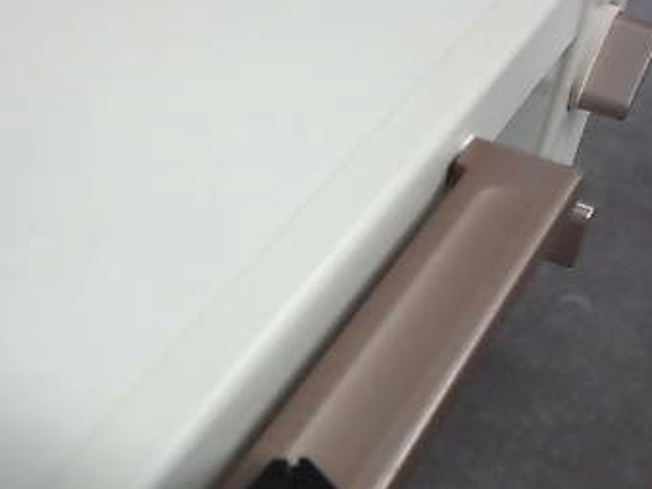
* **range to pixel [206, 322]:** 0.143 m
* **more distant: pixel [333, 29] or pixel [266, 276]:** Pixel [333, 29]
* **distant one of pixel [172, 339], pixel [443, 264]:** Pixel [443, 264]
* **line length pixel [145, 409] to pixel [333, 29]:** 0.114 m
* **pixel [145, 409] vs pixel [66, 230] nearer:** Pixel [145, 409]
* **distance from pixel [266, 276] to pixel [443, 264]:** 0.042 m
